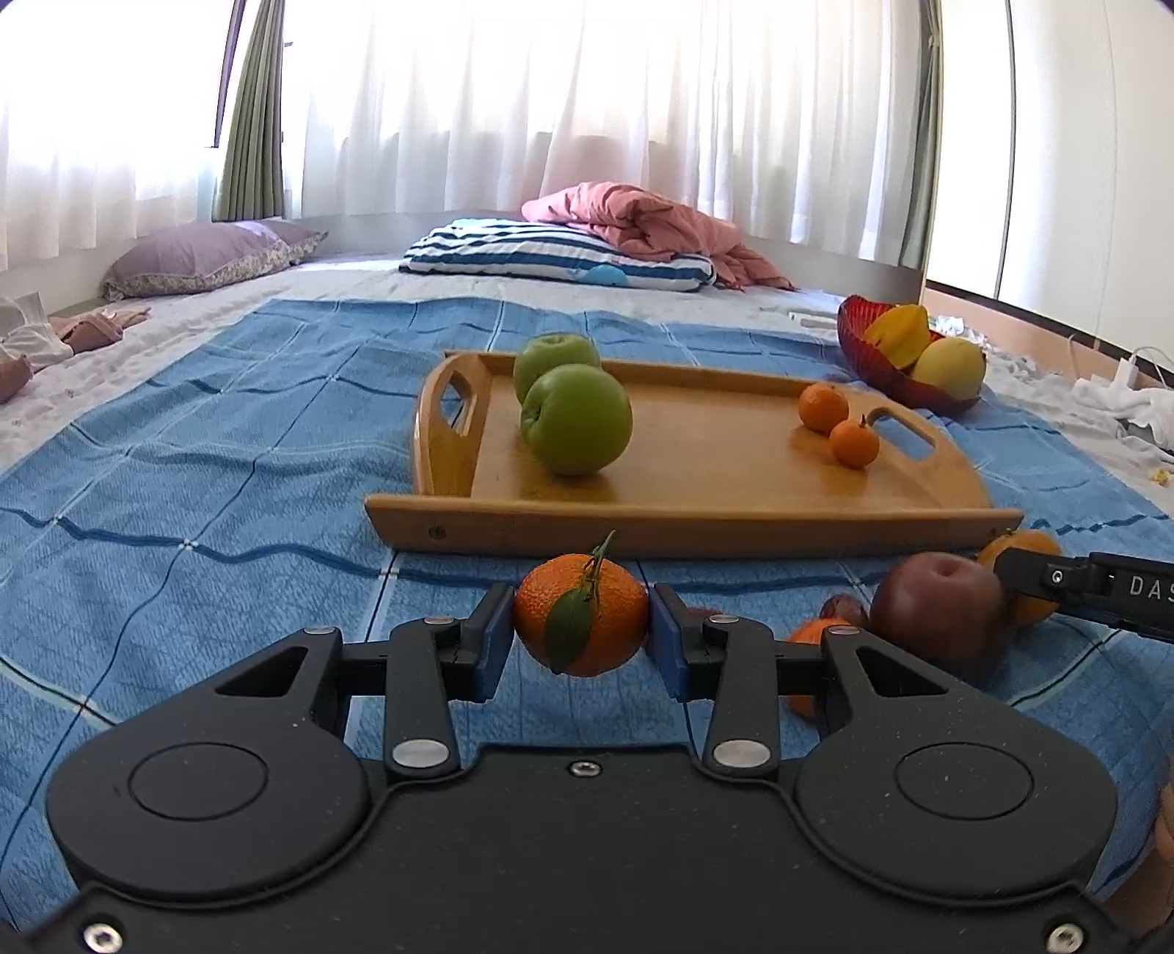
Q1. In a horizontally flipped copy of this photo, which side of the small orange at pixel (821, 405) would the green apple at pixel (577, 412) be on: left or right?
(A) right
(B) left
A1. A

Q2. In a Ken Burns effect going from the green apple to the small orange at pixel (821, 405), does the view drift left or right?
(A) left
(B) right
A2. B

